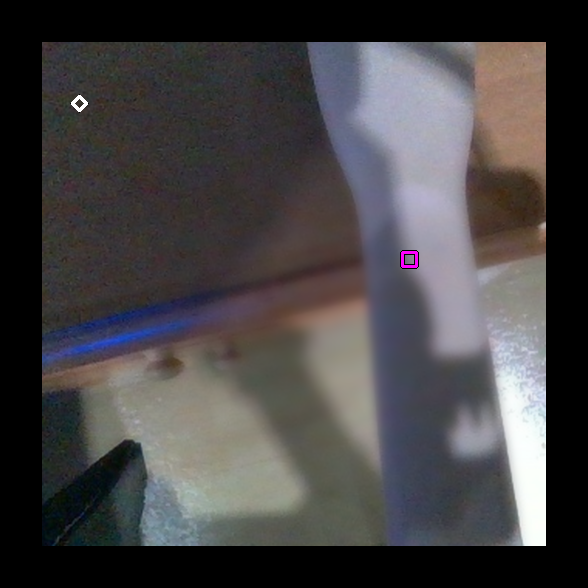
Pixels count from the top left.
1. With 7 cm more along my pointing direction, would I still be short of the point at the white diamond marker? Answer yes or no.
yes
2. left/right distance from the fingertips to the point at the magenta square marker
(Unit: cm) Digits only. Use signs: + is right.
+0.7
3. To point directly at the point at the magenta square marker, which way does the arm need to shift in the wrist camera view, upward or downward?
up
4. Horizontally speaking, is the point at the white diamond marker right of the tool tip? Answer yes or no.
no
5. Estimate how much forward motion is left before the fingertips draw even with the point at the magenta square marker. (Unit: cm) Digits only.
4.6
